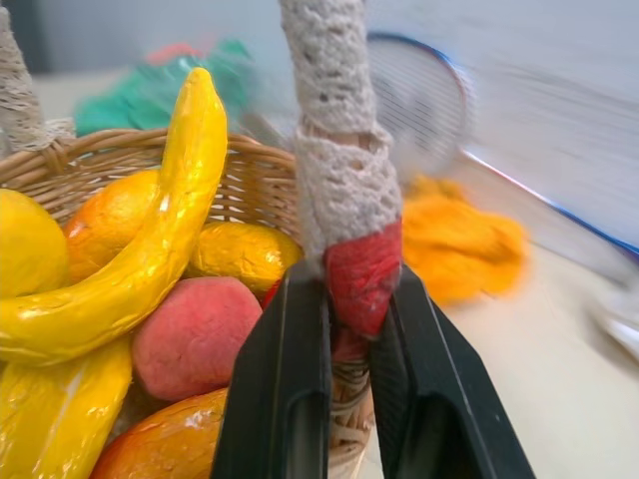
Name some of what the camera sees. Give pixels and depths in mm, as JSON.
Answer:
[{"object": "banana", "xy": [150, 249], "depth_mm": 169}]

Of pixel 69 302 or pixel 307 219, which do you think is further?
pixel 69 302

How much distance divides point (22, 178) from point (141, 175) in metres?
0.066

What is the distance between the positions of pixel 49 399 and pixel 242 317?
77 millimetres

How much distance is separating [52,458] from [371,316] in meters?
0.139

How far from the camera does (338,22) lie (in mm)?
63

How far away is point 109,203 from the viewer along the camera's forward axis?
196 millimetres

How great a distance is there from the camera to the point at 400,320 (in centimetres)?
6.5

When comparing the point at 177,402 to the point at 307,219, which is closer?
the point at 307,219

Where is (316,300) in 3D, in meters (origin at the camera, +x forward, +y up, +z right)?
(0.067, -0.011, 0.000)

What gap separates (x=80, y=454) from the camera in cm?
14.3

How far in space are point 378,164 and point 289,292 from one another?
27 mm

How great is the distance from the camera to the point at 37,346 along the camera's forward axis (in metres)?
0.138

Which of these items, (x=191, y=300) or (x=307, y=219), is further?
(x=191, y=300)

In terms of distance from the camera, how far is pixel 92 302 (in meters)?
0.149

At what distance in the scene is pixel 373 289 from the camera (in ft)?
0.221

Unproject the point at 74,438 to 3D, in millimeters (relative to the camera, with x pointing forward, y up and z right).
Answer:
(144, -74, -88)

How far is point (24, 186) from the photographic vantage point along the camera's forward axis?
0.684 feet
